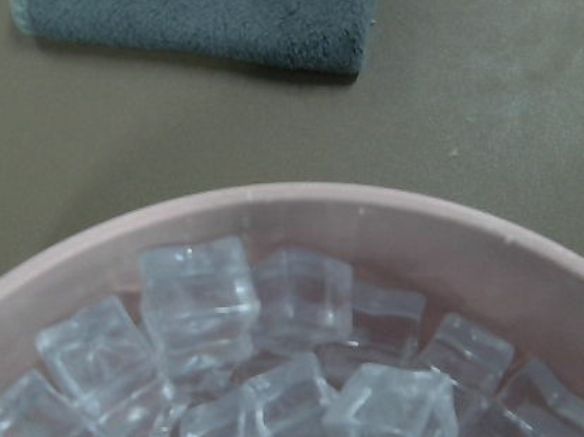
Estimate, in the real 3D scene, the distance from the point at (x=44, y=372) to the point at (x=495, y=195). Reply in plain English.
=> Going straight from the point at (x=44, y=372) to the point at (x=495, y=195) covers 154 mm.
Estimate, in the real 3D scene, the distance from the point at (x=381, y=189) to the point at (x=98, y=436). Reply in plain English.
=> Going straight from the point at (x=381, y=189) to the point at (x=98, y=436) covers 116 mm.
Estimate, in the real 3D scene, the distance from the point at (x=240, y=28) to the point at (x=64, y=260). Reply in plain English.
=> Going straight from the point at (x=240, y=28) to the point at (x=64, y=260) covers 106 mm.
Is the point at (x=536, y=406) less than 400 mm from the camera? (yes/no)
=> Yes
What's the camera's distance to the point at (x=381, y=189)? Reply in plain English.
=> The point at (x=381, y=189) lies at roughly 217 mm from the camera.
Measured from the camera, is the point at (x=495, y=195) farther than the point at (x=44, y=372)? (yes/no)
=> Yes
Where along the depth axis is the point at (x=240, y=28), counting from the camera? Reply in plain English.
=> The camera depth at the point at (x=240, y=28) is 226 mm.
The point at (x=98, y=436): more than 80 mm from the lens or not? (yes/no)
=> Yes
